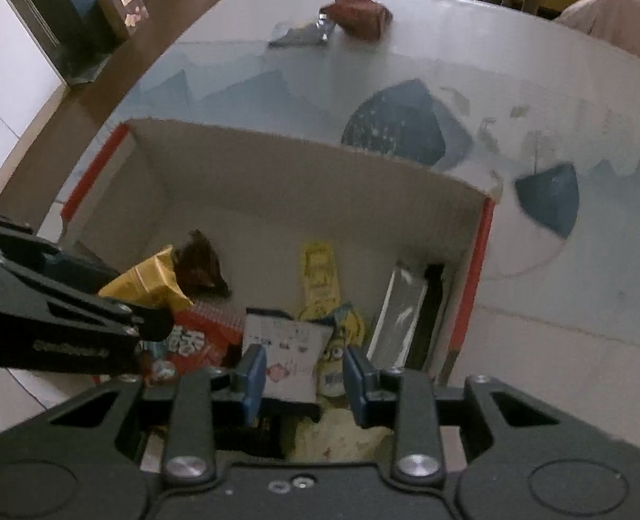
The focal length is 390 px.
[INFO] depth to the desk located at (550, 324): 28 cm
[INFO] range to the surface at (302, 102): 40 cm
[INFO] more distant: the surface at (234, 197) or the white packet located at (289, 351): the surface at (234, 197)
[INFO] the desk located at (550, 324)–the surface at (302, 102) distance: 33 cm
